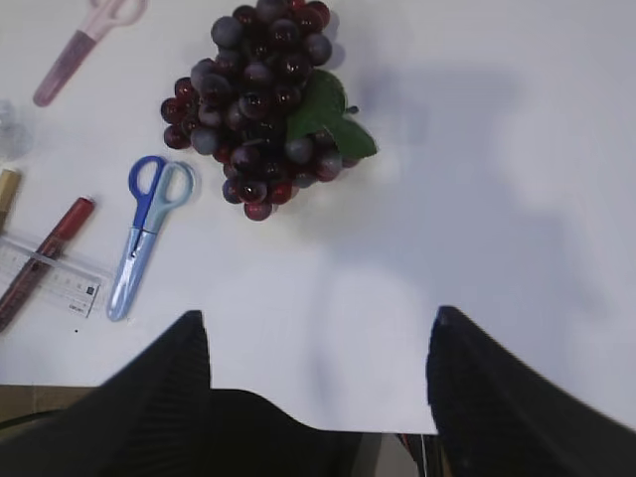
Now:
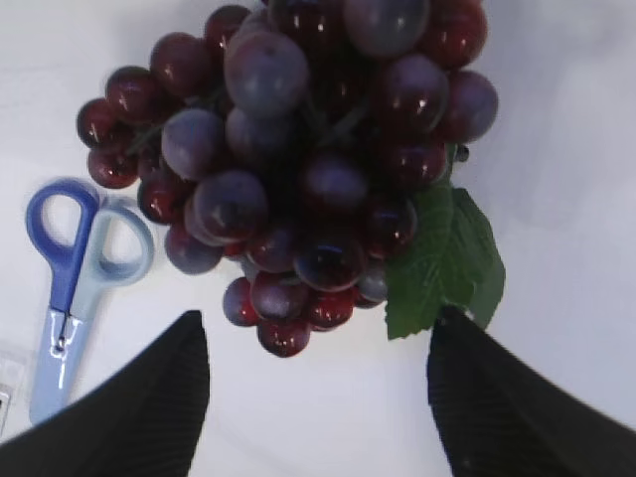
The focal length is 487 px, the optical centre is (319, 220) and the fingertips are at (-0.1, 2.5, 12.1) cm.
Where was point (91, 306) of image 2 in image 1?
[156, 222]
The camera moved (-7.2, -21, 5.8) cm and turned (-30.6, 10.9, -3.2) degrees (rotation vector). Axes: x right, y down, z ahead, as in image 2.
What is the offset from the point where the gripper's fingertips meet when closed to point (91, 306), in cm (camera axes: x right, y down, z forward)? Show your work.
Same point in image 1: (156, 222)
Lens distortion: small
Corrected for the turn = (156, 222) rotated by (30.6, -10.9, 3.2) degrees = (11, -97)
Parallax in y = -97 - 306 = -403 px
Pixels from centre = -97 - 220 = -317 px
Depth = (focal length · move down - pixels from centre · move ahead) / parallax = (487 · (-21) - (-317) · 5.8) / (-403) = (-10227 - (-1838.6)) / (-403) = -8388.4 / (-403) = 20.8 cm
Right of the camera = (x - centre x) · depth / focal length = (91 - 319) · 20.8 / 487 = -9.7 cm
Down from the camera = (y - centre y) · depth / focal length = (306 - 220) · 20.8 / 487 = 3.7 cm
Offset = (right, down, depth) - fingertips = (-9.7, 3.7, 20.8) - (-0.1, 2.5, 12.1) = (-9.6, 1.2, 8.7) cm
If I closed now, would that point be between the fingertips? no
